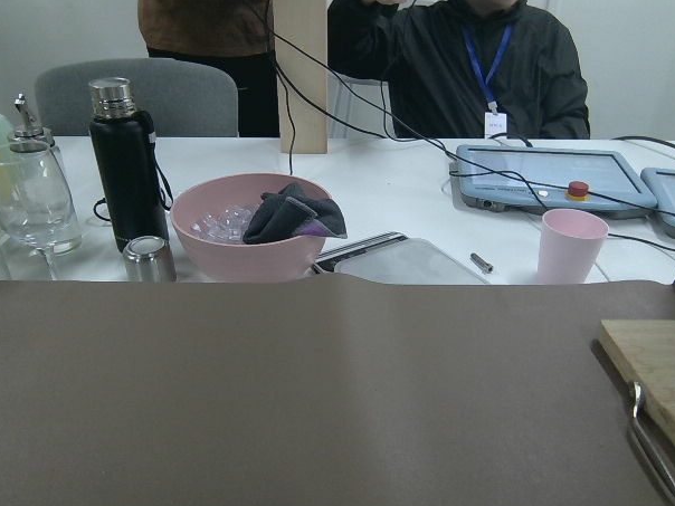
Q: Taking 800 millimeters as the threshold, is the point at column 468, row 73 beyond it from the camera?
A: yes
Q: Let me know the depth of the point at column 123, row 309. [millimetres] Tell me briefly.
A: Depth: 443 millimeters.
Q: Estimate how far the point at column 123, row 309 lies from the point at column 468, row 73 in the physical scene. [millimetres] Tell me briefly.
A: Looks like 1113 millimeters.
